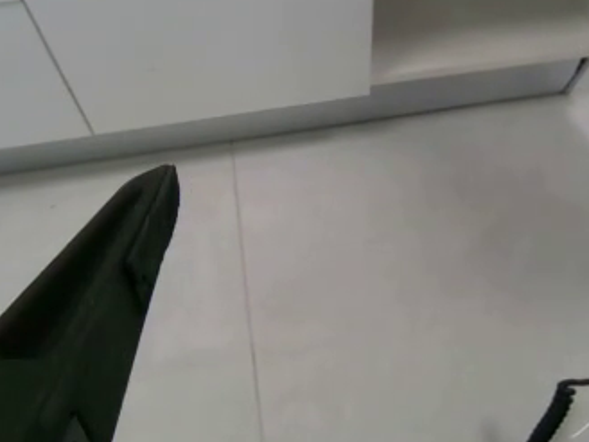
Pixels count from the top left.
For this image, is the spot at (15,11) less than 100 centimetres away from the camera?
yep
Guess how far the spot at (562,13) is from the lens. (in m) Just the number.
0.891
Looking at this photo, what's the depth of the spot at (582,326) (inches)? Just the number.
28.0
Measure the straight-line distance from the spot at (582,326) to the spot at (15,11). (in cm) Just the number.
75.0
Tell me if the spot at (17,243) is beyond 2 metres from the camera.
nope
